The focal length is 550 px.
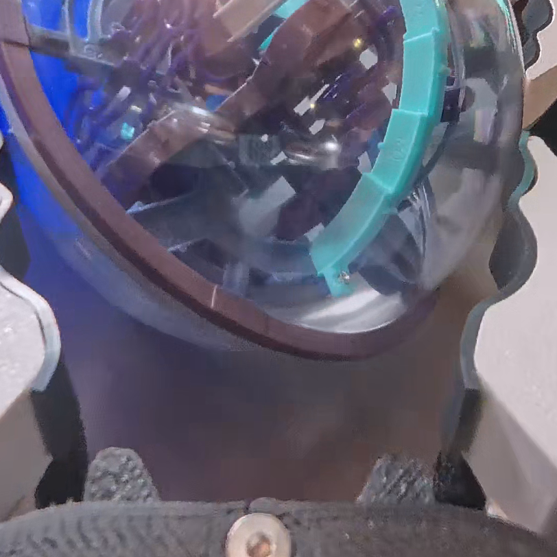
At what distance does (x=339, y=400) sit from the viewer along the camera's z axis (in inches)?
8.24

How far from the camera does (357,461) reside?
19.8 centimetres

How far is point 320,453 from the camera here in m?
0.197

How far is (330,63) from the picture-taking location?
11.8 centimetres

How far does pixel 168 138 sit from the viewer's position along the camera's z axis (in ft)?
0.350
